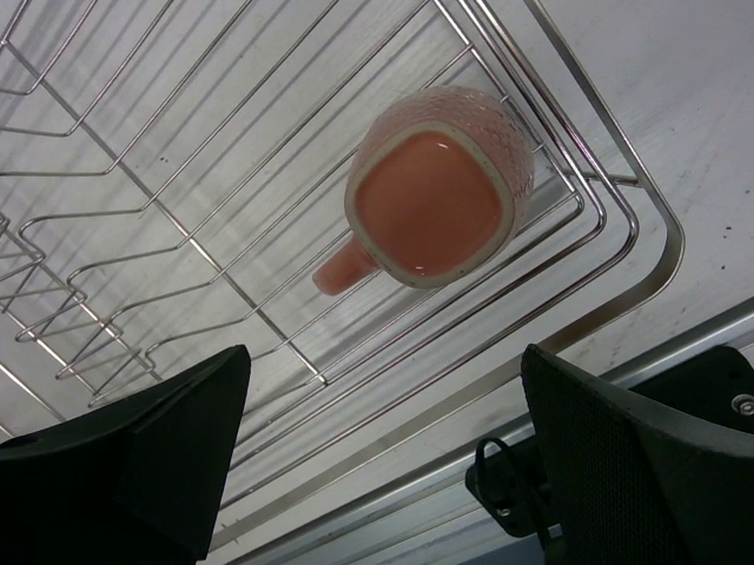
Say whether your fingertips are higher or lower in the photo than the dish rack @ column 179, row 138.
lower
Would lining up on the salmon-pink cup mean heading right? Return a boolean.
true
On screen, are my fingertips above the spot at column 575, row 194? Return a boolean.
false
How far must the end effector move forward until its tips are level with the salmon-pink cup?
1.4 inches
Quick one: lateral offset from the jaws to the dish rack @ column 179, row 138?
left: 5.1 inches
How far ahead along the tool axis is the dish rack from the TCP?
7.0 inches
